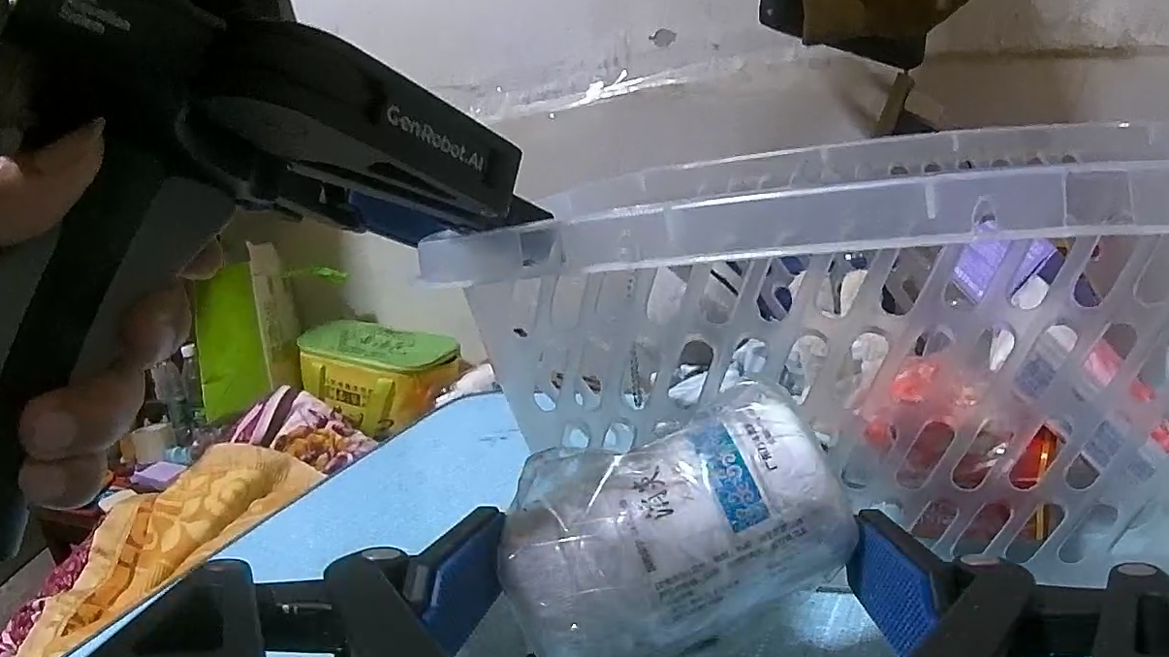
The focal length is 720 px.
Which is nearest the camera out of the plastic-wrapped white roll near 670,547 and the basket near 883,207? plastic-wrapped white roll
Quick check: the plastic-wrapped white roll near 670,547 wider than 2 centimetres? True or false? True.
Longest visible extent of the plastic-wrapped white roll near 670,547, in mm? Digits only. 62
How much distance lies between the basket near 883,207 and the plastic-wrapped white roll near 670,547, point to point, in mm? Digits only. 87
